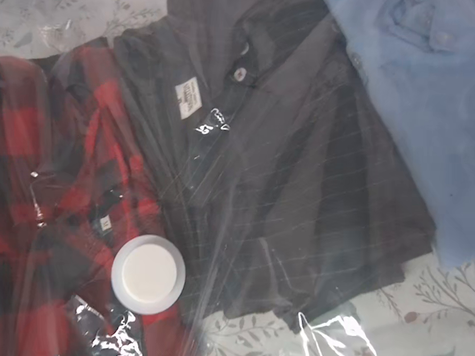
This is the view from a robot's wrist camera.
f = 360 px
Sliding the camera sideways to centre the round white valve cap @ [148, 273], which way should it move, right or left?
left
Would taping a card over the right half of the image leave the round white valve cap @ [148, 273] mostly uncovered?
yes
